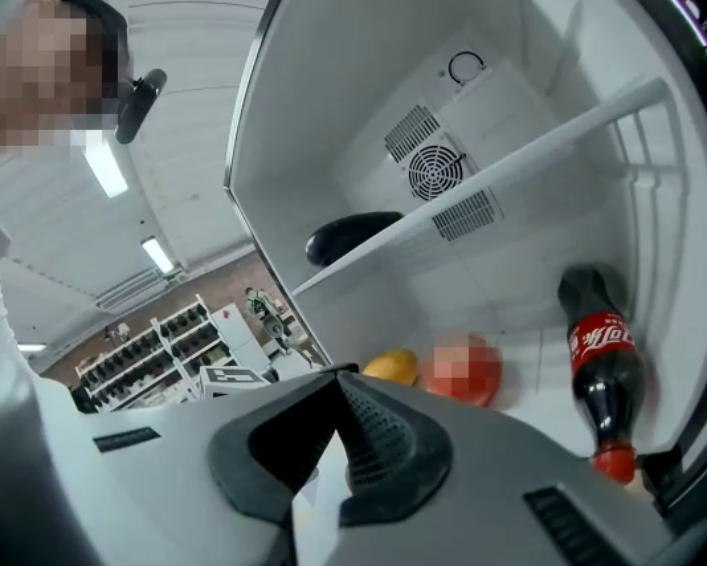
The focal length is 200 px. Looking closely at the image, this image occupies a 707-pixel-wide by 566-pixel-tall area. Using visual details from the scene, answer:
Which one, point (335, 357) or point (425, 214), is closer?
point (425, 214)

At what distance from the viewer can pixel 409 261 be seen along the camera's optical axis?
0.363 metres

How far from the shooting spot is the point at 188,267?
306.2cm

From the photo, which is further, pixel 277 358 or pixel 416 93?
pixel 277 358

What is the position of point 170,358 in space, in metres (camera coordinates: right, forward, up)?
(-3.118, 2.566, -1.351)

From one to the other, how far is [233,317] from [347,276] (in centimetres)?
371.7

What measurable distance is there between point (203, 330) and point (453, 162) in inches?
159.11

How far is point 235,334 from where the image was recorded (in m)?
3.227

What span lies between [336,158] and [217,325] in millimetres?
3792

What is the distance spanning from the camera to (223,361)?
303.8cm

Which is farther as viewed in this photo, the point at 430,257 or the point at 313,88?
the point at 430,257

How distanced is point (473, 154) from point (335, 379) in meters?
0.287

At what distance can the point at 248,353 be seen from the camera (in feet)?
10.729

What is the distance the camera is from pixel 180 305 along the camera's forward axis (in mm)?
2919

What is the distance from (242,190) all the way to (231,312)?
3.725 metres

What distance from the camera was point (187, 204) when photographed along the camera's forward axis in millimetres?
1932

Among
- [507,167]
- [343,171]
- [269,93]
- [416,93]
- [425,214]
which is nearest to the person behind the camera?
[507,167]

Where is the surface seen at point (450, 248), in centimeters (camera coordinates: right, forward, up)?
(15.4, 30.0, 5.3)

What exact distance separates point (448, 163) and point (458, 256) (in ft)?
0.456

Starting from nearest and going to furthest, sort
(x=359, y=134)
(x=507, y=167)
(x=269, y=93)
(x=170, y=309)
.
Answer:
(x=507, y=167) → (x=269, y=93) → (x=359, y=134) → (x=170, y=309)

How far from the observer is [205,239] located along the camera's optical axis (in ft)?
9.412

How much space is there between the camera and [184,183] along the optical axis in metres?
1.631

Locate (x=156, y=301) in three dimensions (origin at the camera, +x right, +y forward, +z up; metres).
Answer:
(-3.566, 2.708, -0.386)
